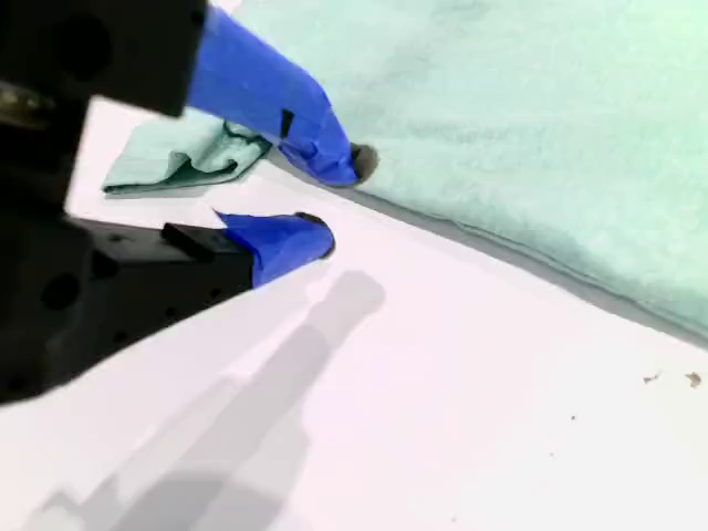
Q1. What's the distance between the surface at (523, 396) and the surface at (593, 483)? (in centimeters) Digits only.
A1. 2.3

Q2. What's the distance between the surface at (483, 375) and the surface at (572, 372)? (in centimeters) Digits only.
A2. 2.1

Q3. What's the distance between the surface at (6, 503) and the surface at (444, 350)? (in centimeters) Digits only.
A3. 14.4

